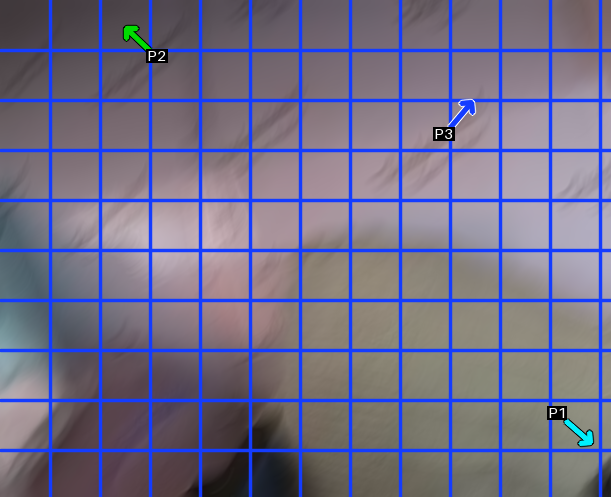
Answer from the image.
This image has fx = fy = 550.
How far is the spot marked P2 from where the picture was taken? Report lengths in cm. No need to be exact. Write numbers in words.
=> seventeen centimetres
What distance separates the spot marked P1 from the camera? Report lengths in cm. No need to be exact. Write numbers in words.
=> nine centimetres
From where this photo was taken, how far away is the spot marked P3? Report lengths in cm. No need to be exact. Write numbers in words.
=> fourteen centimetres
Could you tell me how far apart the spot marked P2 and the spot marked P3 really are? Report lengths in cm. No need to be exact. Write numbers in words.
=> twelve centimetres
